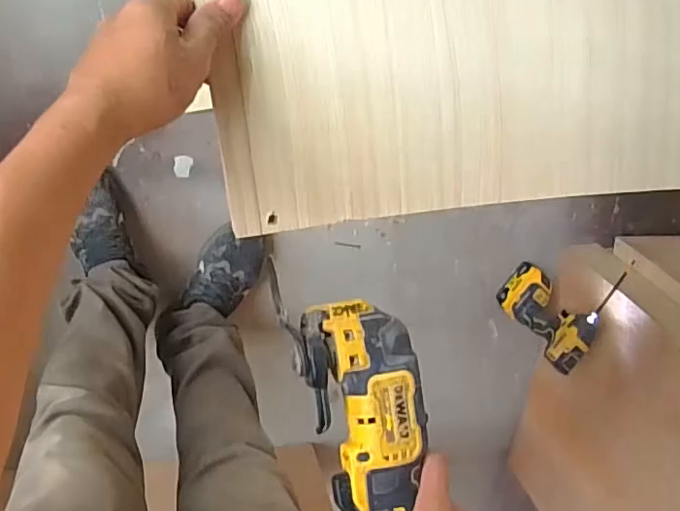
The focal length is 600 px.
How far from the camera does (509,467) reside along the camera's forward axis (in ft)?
4.895

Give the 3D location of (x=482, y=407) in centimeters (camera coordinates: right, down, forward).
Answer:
(34.8, 33.8, 135.4)

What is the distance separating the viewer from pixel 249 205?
16.69 inches

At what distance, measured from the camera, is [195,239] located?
1.003 metres

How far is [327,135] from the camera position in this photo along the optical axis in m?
0.419

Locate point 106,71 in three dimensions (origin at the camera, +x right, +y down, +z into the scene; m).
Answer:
(-0.116, -0.101, 0.288)

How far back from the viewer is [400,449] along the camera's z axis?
1.374ft

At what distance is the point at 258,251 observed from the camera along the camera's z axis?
3.398 ft

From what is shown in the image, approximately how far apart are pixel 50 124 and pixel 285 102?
0.577ft

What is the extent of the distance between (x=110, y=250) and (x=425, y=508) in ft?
2.149

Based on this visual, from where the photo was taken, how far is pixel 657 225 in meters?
1.377

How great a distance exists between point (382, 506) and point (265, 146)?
0.896 ft

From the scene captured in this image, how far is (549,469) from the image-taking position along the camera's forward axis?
1.275 meters

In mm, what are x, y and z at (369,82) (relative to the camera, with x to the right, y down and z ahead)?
(25, -122, 414)

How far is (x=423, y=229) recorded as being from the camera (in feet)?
3.746

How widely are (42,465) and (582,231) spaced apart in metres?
1.139
